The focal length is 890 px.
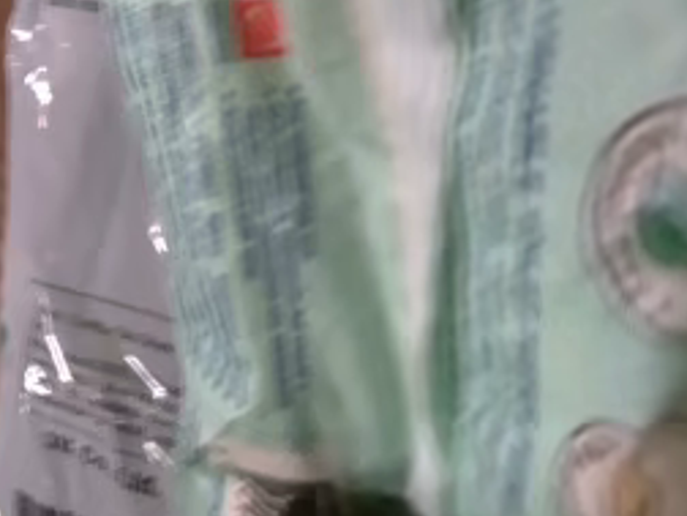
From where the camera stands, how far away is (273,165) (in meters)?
0.097

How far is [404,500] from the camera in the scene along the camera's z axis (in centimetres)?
9.1

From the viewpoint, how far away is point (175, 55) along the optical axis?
0.101m

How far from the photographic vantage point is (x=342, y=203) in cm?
9.5

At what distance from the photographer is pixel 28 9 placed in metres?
0.155

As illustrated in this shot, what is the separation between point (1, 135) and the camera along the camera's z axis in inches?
6.69

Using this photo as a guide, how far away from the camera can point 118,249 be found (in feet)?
0.470

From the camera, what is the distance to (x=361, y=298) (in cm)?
9.5

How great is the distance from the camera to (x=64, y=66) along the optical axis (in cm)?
14.7
